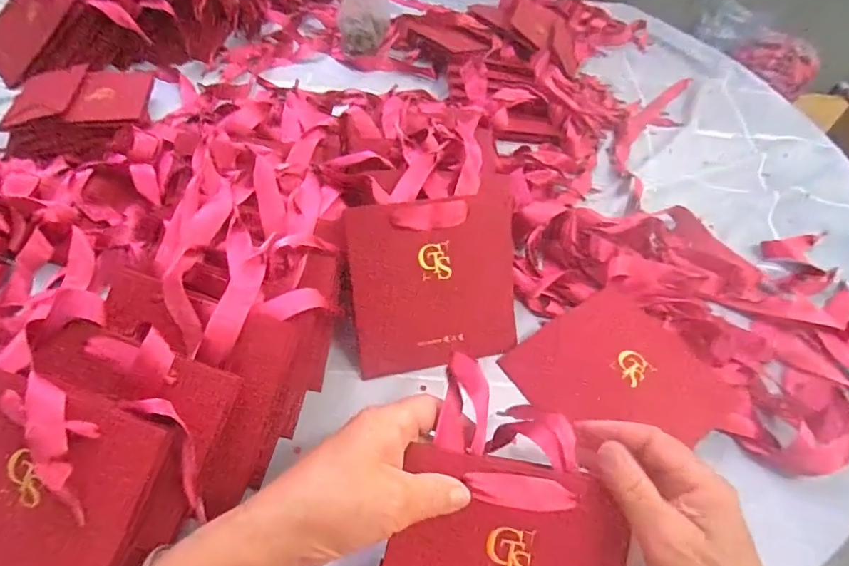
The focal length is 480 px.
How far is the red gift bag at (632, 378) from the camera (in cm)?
39.4
